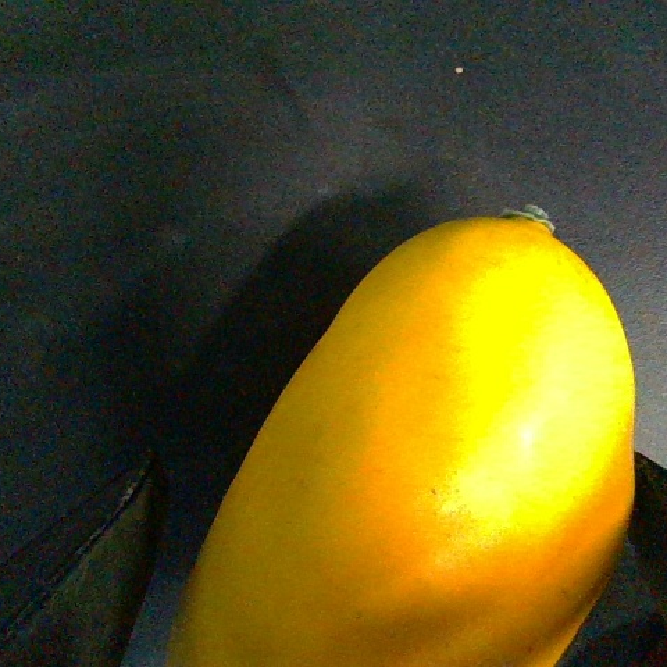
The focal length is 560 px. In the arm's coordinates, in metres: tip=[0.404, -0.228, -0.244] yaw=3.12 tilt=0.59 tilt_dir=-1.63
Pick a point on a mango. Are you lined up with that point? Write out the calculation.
Mango: at (446, 473)
Spot straight below the gripper: (378, 464)
Error right in the image ≈ 0.005 m
Error up in the image ≈ 0.004 m
Image right, in the arm's axes = (cos(yaw), sin(yaw)) = (cos(3.12), sin(3.12)) = (-1.000, 0.022)
Image up, in the arm's axes = (-sin(yaw), cos(yaw)) = (-0.022, -1.000)
Move = error right × image right + error up × image up = 0.005 × (-1.000, 0.022) + 0.004 × (-0.022, -1.000) = (-0.005, -0.004) m
New position = tip + move = (0.404, -0.228) + (-0.005, -0.004) = (0.399, -0.232) m
Distance to move = √((-0.005)² + (-0.004)²) = 0.006 m
Lined up (within 0.02 m)? 0.006 < 0.02, so yes
